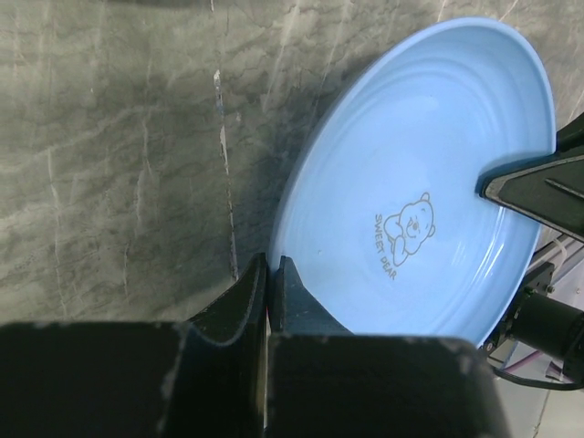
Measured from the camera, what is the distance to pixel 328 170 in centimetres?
14.9

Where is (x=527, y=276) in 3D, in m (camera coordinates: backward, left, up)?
(-0.449, -0.301, -0.069)

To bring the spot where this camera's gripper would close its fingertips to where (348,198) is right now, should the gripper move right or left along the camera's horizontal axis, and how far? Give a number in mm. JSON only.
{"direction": "right", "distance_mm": 32}

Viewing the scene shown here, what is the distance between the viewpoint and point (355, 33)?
186 millimetres

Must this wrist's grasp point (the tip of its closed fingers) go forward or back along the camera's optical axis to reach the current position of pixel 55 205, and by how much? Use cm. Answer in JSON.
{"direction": "back", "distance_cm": 2.3}

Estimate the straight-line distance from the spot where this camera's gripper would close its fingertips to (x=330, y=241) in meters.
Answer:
0.030

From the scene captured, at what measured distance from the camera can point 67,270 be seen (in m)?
0.135

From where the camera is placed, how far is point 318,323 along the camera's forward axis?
0.080 meters

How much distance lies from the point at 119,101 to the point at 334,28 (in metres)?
0.110

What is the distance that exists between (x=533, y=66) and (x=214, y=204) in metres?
0.164

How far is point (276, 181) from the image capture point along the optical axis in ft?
0.596

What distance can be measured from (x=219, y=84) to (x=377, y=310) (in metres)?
0.141

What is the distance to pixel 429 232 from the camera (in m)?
0.205

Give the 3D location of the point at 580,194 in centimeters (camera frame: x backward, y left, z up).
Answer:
(-20.7, -17.0, 1.6)

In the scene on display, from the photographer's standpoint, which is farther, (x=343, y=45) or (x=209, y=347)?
(x=343, y=45)

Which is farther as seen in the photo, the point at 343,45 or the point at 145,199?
the point at 343,45

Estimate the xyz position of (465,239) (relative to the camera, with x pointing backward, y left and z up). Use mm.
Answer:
(-221, -109, -11)

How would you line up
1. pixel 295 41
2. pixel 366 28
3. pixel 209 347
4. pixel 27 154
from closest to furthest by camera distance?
pixel 209 347, pixel 27 154, pixel 295 41, pixel 366 28

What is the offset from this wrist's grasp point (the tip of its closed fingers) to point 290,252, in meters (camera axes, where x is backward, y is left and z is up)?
(-0.001, -0.006, 0.005)

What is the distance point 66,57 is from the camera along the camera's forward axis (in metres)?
0.117

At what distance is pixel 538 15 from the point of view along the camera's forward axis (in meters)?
0.295

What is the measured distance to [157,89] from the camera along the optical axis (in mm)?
136

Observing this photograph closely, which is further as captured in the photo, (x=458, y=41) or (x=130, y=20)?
(x=458, y=41)

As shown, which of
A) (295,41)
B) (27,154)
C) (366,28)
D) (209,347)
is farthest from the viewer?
(366,28)

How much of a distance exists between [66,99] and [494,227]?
235mm

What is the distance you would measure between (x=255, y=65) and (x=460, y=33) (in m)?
0.085

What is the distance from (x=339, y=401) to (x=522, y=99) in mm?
208
